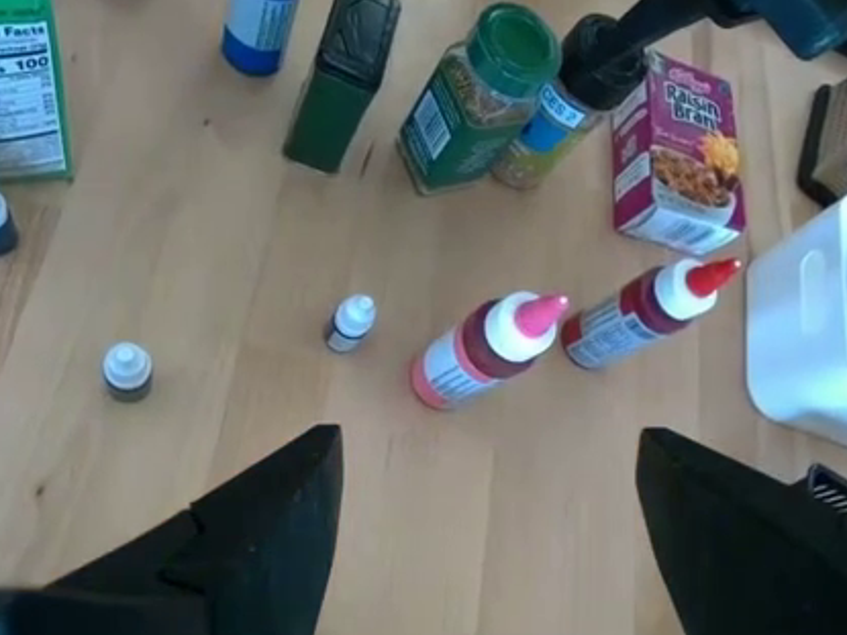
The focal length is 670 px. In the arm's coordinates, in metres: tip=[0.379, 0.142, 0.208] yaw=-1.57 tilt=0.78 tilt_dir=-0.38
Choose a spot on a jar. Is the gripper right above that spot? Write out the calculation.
Jar: pixel (472, 111)
Where the gripper would land: (291, 538)
Offset right in the image ≈ 0.059 m
Offset up in the image ≈ 0.196 m
Image right, in the arm's axes = (cos(yaw), sin(yaw)) = (cos(-1.57), sin(-1.57)) = (0.001, -1.000)
Image up, in the arm's axes = (-sin(yaw), cos(yaw)) = (1.000, 0.001)
Move = offset right × image right + offset up × image up = 0.059 × (0.001, -1.000) + 0.196 × (1.000, 0.001) = (0.196, -0.059) m
Goal = tip + move = (0.379, 0.142) + (0.196, -0.059) = (0.575, 0.083) m
Length of the move = √(0.196² + (-0.059)²) = 0.205 m
Lined up (within 0.02 m)? 0.205 ≥ 0.02, so no
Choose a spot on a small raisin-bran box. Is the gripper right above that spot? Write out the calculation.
Small raisin-bran box: pixel (680, 211)
Where the gripper would land: (291, 538)
Offset right in the image ≈ 0.218 m
Offset up in the image ≈ 0.198 m
Image right, in the arm's axes = (cos(yaw), sin(yaw)) = (cos(-1.57), sin(-1.57)) = (0.001, -1.000)
Image up, in the arm's axes = (-sin(yaw), cos(yaw)) = (1.000, 0.001)
Move = offset right × image right + offset up × image up = 0.218 × (0.001, -1.000) + 0.198 × (1.000, 0.001) = (0.198, -0.218) m
Goal = tip + move = (0.379, 0.142) + (0.198, -0.218) = (0.577, -0.076) m
Length of the move = √(0.198² + (-0.218)²) = 0.294 m
Lined up (within 0.02 m)? 0.294 ≥ 0.02, so no
